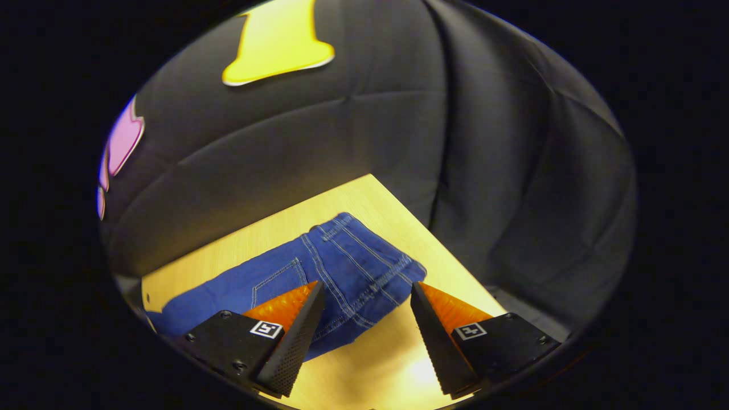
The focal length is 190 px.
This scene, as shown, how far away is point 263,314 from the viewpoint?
7.7cm
